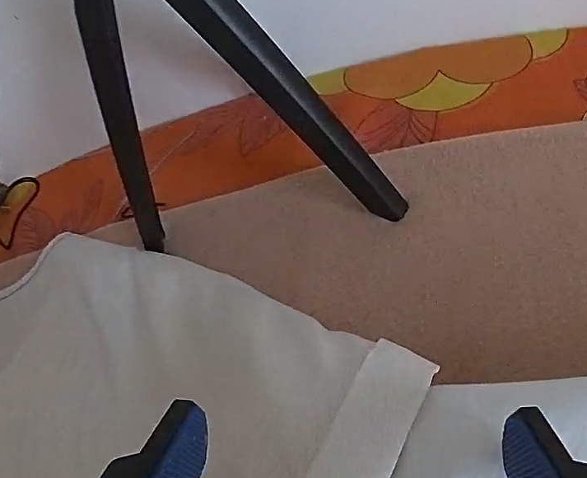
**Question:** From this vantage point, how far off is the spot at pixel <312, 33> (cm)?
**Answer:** 27.1

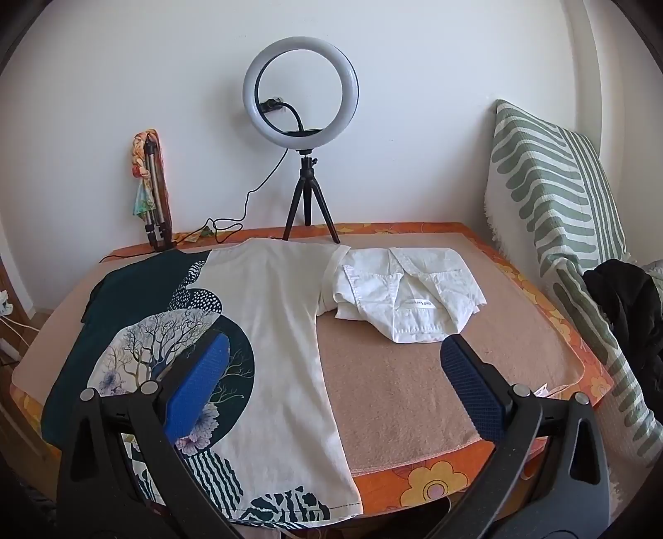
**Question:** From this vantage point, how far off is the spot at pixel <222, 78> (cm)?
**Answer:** 46.4

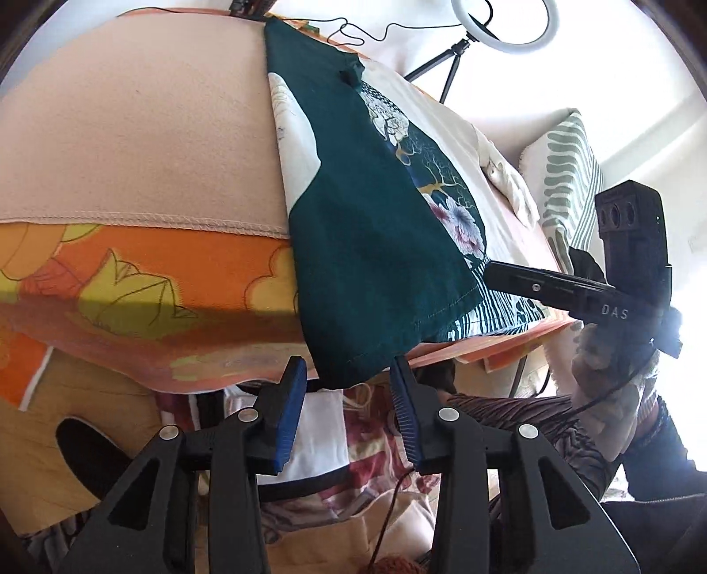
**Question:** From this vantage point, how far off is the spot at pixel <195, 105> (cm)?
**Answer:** 13.5

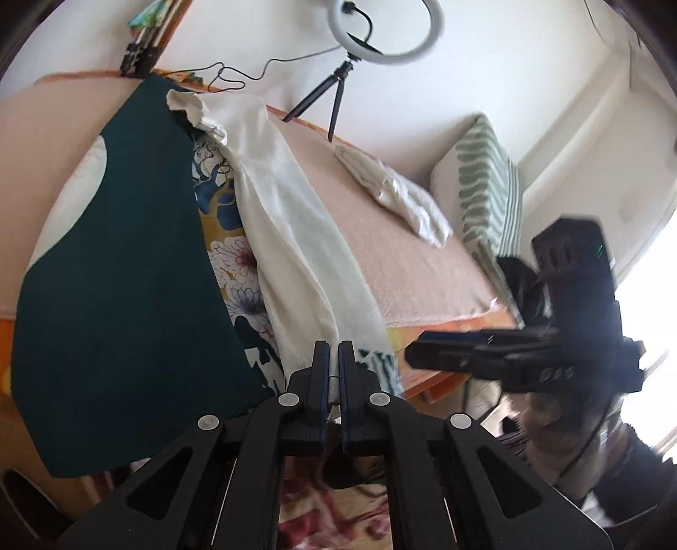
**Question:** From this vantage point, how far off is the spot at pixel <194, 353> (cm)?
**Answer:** 10.6

